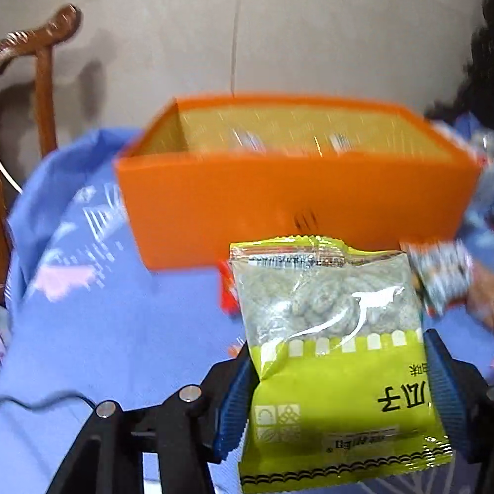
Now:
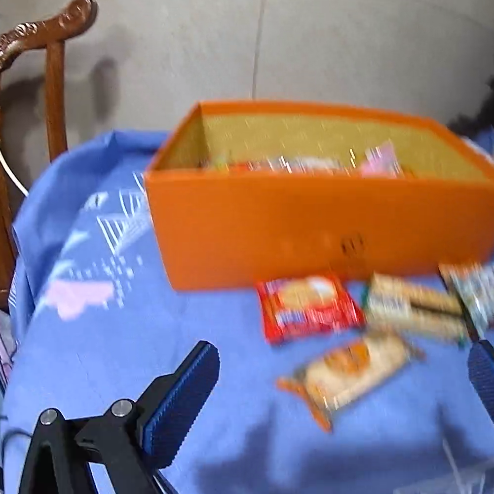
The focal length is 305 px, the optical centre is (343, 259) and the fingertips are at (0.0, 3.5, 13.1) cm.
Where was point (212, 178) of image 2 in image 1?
[178, 164]
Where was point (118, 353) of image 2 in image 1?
[96, 330]
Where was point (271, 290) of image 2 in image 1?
[230, 266]
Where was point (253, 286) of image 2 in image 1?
[215, 263]
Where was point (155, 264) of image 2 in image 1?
[131, 247]
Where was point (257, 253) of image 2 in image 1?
[220, 233]
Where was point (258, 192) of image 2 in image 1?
[222, 176]
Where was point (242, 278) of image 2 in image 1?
[206, 256]
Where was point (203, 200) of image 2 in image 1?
[168, 185]
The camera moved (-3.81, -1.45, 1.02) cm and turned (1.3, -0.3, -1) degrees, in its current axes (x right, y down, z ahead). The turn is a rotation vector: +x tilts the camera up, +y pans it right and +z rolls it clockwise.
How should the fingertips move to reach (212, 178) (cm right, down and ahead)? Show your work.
Match in image 1: (178, 164)
Lens distortion: too large to triangulate
Depth ≈ 18.3 cm
Right of the camera ≈ -8.6 cm
Down from the camera ≈ -5.4 cm
Offset = (right, down, depth) − fingertips = (-8.6, -5.4, 18.3) − (0.0, 3.5, 13.1) = (-8.6, -8.9, 5.2) cm
Between the fingers? no
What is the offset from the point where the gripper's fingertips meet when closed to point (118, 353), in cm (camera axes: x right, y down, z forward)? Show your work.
Match in image 1: (96, 330)
Lens distortion: too large to triangulate
Depth ≈ 18.8 cm
Right of the camera ≈ -18.2 cm
Down from the camera ≈ 7.6 cm
Offset = (right, down, depth) − fingertips = (-18.2, 7.6, 18.8) − (0.0, 3.5, 13.1) = (-18.2, 4.1, 5.7) cm
Between the fingers? no
